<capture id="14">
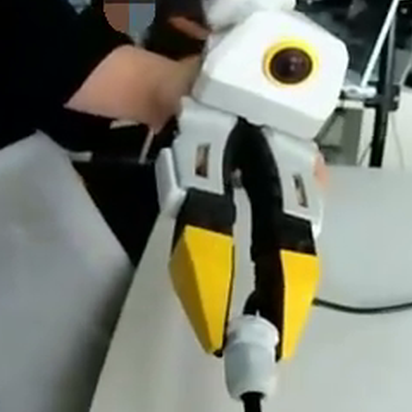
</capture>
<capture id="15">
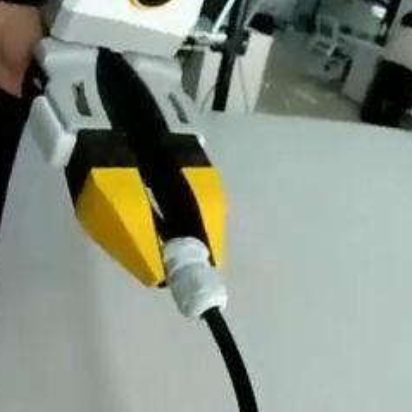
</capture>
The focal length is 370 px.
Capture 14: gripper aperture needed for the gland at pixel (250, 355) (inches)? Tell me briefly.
Approximately 0.7 inches.
